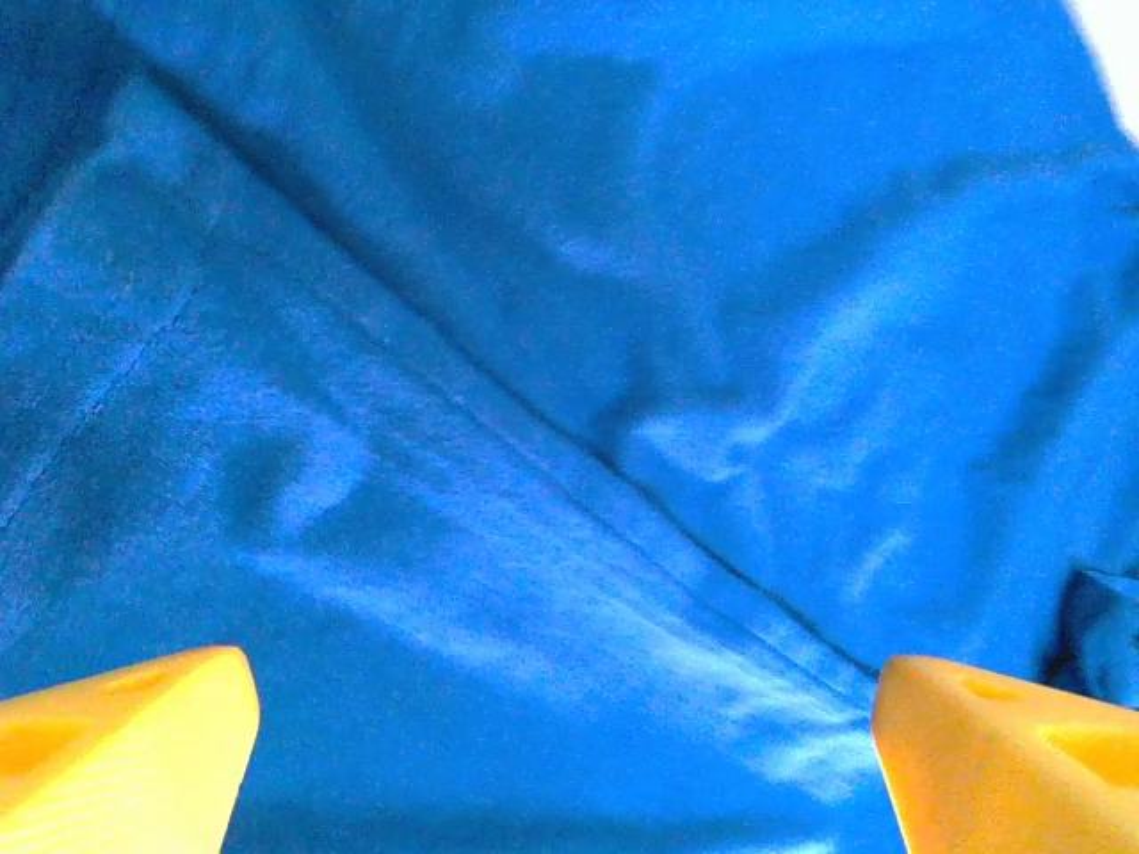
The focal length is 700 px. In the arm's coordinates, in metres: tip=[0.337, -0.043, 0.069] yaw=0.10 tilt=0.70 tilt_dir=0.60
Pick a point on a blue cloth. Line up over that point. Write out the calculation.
Blue cloth: pixel (579, 378)
Where the gripper would land: (397, 574)
Gap right in the picture ~ 0.042 m
Gap up in the picture ~ 0.038 m
Picture right, in the arm's axes = (cos(yaw), sin(yaw)) = (cos(0.10), sin(0.10)) = (0.995, 0.100)
Picture up, in the arm's axes = (-sin(yaw), cos(yaw)) = (-0.100, 0.995)
Move = gap right * picture right + gap up * picture up = 0.042 * (0.995, 0.100) + 0.038 * (-0.100, 0.995) = (0.038, 0.042) m
New position = tip + move = (0.337, -0.043) + (0.038, 0.042) = (0.375, -0.001) m
Length of the move = sqrt(0.038**2 + 0.042**2) = 0.057 m
Lined up before the move (within 0.02 m)? 0.057 >= 0.02, so no
